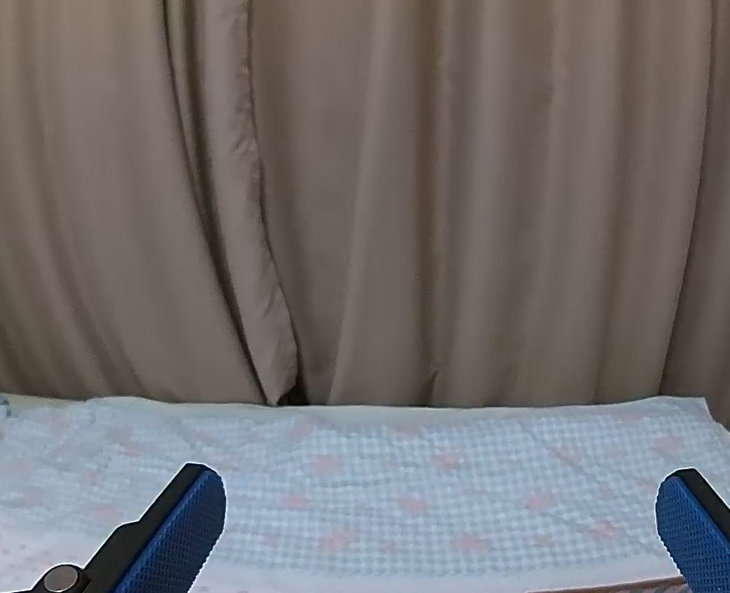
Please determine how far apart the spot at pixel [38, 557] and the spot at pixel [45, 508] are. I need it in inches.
approx. 5.0 in
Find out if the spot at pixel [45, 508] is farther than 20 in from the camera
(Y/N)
Y
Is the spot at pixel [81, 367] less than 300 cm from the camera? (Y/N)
Y
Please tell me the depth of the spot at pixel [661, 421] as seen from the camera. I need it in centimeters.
approx. 88.0 cm
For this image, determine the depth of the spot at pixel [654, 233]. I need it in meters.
approx. 0.847 m
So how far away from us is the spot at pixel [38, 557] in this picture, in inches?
approx. 27.1 in
